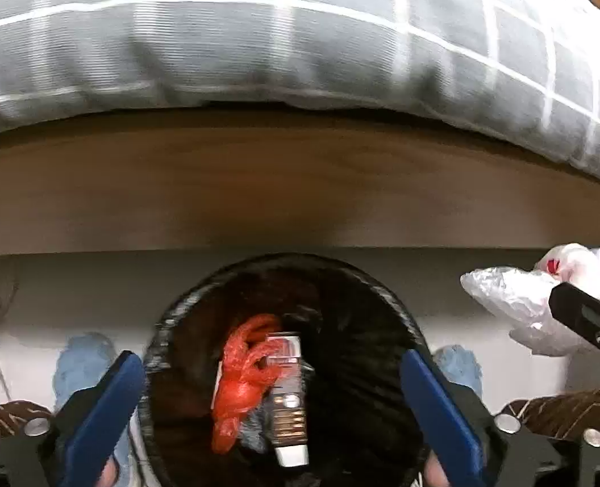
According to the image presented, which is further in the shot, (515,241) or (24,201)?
(515,241)

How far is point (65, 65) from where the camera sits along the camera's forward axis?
0.328ft

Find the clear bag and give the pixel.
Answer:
[519,299]

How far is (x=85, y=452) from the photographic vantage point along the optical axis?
0.060 meters

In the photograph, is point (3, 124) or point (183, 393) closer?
point (3, 124)

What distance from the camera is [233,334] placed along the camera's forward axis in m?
0.386

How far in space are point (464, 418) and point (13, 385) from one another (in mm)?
660

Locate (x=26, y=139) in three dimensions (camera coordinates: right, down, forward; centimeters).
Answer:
(-14.9, -6.1, 14.4)

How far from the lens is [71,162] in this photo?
17.1cm

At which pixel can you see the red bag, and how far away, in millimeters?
[243,382], 386 millimeters

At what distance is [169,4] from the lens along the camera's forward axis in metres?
0.097

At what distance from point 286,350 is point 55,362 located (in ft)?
1.280

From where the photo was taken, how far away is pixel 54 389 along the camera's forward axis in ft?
1.318

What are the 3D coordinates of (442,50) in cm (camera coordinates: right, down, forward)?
(6.2, -8.2, 12.3)

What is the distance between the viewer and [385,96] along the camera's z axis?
135 millimetres

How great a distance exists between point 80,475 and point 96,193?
0.643 feet

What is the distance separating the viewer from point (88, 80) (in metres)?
0.107

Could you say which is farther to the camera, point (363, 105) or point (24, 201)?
point (24, 201)

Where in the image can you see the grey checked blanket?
[246, 16]

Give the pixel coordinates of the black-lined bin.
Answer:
(183, 311)

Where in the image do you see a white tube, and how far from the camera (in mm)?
[288, 402], 407 mm

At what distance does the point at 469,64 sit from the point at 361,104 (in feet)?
0.179
